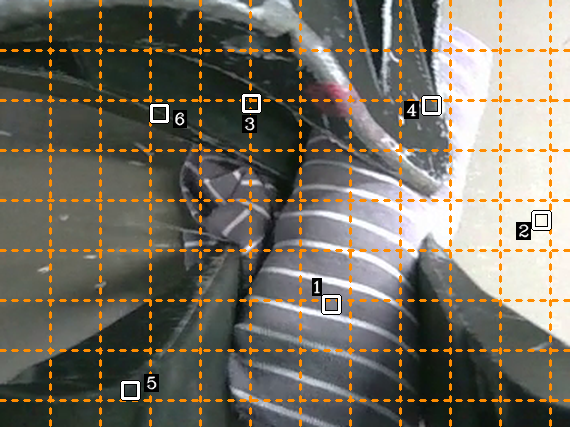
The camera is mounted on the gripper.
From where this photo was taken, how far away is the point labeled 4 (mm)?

From the look of it, the point labeled 4 is 129 mm from the camera.

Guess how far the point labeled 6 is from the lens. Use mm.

The picture puts the point labeled 6 at a depth of 115 mm.

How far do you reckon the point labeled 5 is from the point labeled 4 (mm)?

Taking depth into account, the point labeled 5 and the point labeled 4 are 86 mm apart.

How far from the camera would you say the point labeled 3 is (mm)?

The range from the camera to the point labeled 3 is 132 mm.

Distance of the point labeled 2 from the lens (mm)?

The point labeled 2 has a depth from the camera of 210 mm.

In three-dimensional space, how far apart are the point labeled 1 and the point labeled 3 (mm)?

The distance separating the point labeled 1 and the point labeled 3 is roughly 45 mm.

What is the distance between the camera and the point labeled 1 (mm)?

The range from the camera to the point labeled 1 is 121 mm.

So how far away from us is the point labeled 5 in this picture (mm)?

From the viewpoint of this photo, the point labeled 5 is 70 mm away.

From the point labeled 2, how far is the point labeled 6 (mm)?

The point labeled 2 and the point labeled 6 are 147 mm apart.

